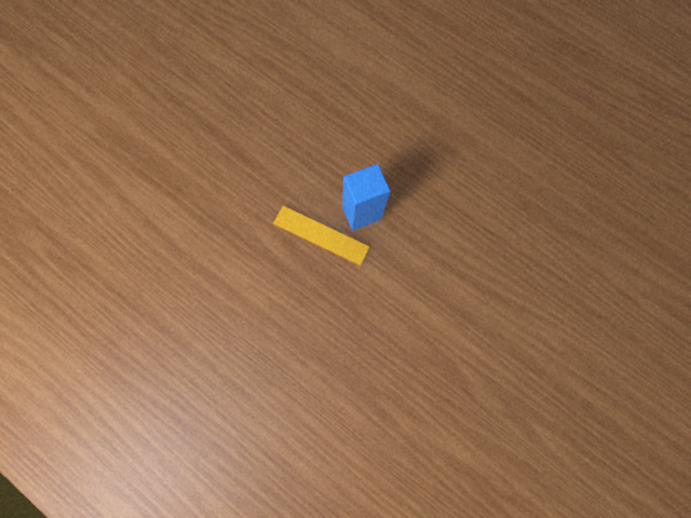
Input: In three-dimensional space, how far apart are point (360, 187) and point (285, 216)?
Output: roughly 9.3 centimetres
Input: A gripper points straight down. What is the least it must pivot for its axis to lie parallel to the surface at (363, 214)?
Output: roughly 0°
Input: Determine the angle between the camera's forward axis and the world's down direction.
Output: roughly 12°
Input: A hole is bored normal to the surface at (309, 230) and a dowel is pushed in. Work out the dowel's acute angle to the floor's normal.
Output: roughly 0°
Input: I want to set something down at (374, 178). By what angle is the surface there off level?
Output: roughly 0°
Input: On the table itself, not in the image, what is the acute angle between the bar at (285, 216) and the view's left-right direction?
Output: roughly 26°
